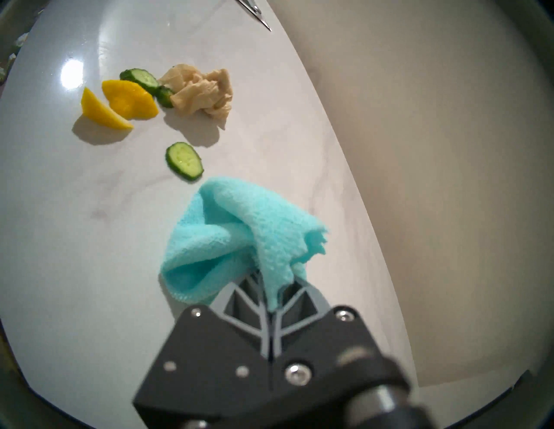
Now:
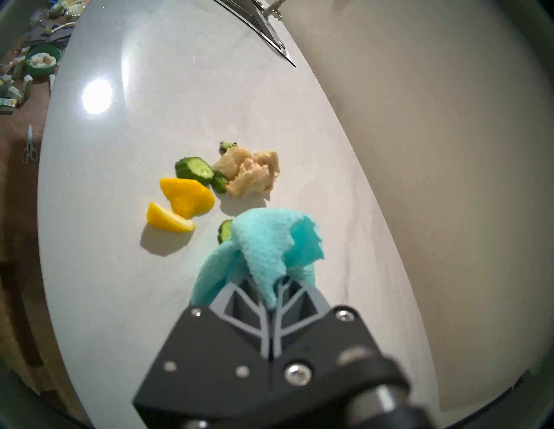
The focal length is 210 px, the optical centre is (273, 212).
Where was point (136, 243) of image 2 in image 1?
[67, 127]
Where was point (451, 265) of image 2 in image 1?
[423, 238]
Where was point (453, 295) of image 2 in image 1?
[426, 267]
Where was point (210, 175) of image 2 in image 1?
[155, 85]
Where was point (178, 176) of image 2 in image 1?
[120, 80]
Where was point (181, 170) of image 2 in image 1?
[124, 77]
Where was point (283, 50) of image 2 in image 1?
[259, 14]
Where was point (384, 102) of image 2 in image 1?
[362, 75]
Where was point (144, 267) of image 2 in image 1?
[72, 150]
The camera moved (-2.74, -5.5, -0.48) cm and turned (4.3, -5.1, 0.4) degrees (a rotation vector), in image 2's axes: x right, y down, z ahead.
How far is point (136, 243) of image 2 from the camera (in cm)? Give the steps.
Match in image 1: (67, 127)
Lens distortion: too large to triangulate
Estimated depth ≈ 11.0 cm
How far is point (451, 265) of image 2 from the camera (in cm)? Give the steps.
Match in image 1: (423, 238)
Lens distortion: too large to triangulate
Estimated depth ≈ 74.9 cm
